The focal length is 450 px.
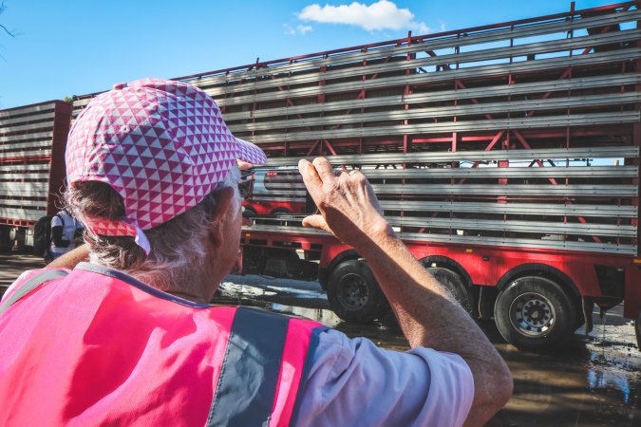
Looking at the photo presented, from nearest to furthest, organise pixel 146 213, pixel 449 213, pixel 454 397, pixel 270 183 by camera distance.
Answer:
pixel 454 397
pixel 146 213
pixel 449 213
pixel 270 183

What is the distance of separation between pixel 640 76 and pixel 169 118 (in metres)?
6.13

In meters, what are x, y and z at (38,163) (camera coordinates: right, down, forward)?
(-8.12, -1.44, 13.07)

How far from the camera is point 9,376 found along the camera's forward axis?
778mm

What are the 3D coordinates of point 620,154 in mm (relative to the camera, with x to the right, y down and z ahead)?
(3601, -712, 5445)

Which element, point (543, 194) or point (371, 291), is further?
point (371, 291)

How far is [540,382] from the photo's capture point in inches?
194

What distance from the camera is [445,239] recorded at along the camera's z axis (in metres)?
6.49

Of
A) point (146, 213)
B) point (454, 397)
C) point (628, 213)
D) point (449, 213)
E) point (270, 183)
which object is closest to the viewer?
point (454, 397)

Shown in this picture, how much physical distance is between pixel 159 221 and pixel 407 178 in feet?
19.8

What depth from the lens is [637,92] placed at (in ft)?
17.6

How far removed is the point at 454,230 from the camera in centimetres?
650

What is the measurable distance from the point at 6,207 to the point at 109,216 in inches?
621

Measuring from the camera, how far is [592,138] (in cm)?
588

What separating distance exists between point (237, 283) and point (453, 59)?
7.01m

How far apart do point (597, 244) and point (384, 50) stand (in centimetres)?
410

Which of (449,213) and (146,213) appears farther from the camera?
(449,213)

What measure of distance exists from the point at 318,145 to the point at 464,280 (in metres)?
3.30

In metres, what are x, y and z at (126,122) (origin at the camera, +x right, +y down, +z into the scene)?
(-0.44, -0.21, 1.03)

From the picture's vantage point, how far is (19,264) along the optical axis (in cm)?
1241

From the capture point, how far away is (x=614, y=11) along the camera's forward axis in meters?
5.62

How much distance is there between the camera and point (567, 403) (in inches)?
173

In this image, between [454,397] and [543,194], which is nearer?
[454,397]
